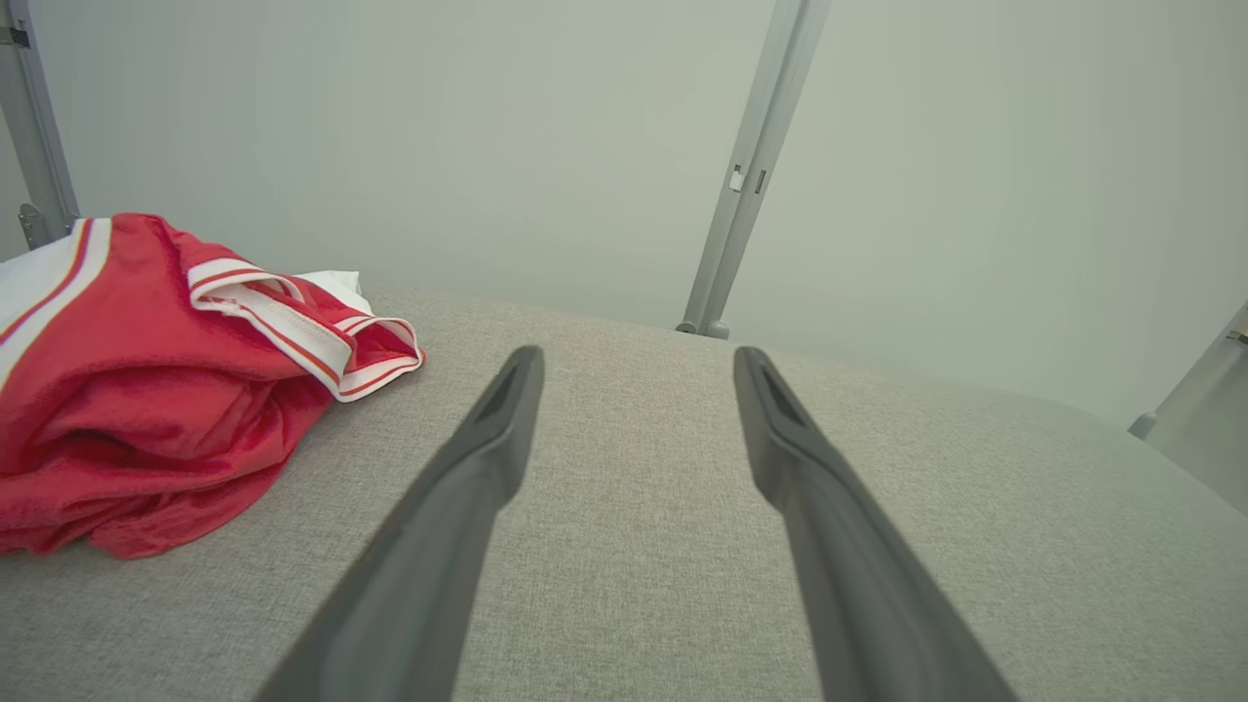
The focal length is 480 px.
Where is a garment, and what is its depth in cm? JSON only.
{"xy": [183, 354], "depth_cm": 18.8}
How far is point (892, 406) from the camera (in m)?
0.446
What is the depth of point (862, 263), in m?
0.790
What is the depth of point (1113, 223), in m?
0.764
